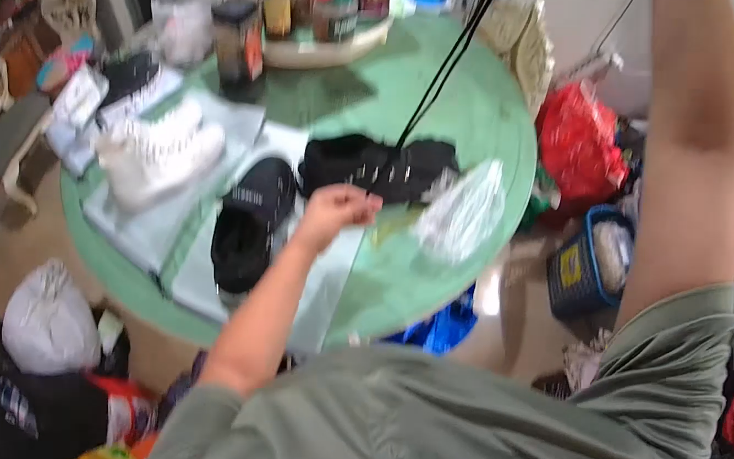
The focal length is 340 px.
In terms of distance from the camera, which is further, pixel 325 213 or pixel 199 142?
pixel 199 142

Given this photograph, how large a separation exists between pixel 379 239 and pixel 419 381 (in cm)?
36.5

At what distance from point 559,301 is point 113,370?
1.93m

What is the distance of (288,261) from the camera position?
0.42 metres

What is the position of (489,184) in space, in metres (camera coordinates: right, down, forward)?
(0.228, -0.082, 0.601)

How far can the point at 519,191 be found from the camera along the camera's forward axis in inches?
27.07

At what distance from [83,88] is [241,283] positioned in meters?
0.61

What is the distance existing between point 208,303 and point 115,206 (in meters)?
0.30

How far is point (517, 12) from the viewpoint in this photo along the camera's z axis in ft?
2.67

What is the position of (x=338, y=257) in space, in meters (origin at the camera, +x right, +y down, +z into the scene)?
(-0.049, 0.048, 0.577)

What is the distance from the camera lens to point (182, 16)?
636 mm

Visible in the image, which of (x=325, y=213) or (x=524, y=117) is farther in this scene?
(x=524, y=117)

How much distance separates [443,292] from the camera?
58.3cm

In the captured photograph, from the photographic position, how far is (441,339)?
1.04m

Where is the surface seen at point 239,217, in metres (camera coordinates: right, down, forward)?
(-0.181, -0.014, 0.458)

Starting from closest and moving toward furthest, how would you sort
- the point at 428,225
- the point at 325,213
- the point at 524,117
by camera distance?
the point at 325,213, the point at 428,225, the point at 524,117

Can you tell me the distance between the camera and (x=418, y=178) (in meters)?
0.61

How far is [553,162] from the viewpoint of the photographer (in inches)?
51.65

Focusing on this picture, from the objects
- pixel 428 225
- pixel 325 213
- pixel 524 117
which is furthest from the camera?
pixel 524 117

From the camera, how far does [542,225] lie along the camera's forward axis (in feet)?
5.07

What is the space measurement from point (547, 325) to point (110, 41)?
280.1cm

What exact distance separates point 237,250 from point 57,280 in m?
1.08
